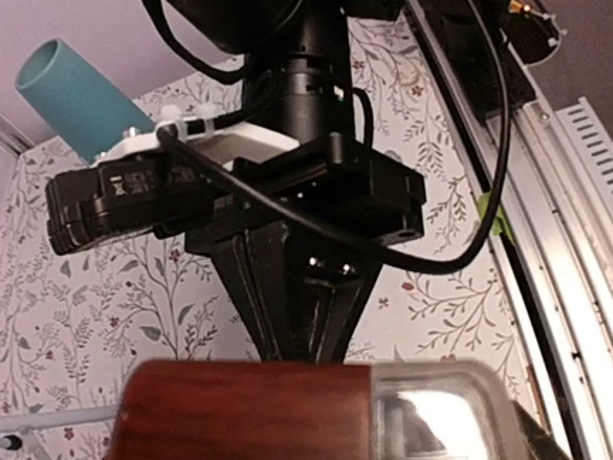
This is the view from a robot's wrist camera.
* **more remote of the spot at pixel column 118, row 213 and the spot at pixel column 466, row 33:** spot at pixel column 466, row 33
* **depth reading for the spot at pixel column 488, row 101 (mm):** 461
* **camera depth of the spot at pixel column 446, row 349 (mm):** 379
